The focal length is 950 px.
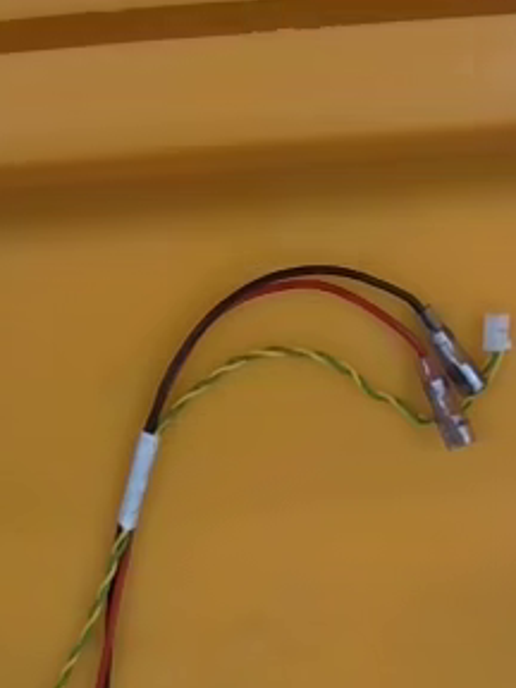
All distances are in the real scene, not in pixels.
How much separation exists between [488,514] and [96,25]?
0.145 m

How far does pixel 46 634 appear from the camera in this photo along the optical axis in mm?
226

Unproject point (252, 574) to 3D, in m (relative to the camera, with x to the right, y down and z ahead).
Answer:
(-0.001, 0.056, 0.225)

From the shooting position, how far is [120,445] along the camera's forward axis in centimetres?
21.7

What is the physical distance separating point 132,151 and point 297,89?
0.026 meters

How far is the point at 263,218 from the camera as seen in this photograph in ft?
0.684

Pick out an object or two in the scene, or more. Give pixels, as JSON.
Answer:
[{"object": "red-and-yellow cable", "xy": [144, 464]}]

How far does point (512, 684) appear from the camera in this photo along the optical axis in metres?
0.235

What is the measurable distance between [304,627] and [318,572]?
0.050 feet

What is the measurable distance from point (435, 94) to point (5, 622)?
0.522 feet

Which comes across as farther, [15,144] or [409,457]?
[409,457]

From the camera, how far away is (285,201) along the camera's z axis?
208mm

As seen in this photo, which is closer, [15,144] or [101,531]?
[15,144]

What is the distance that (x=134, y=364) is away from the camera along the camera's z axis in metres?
0.214

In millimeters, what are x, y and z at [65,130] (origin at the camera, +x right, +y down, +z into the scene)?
(-28, -31, 141)

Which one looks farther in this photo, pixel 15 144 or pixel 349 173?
pixel 349 173

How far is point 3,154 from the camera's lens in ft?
0.465

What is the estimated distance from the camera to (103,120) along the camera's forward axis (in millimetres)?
141
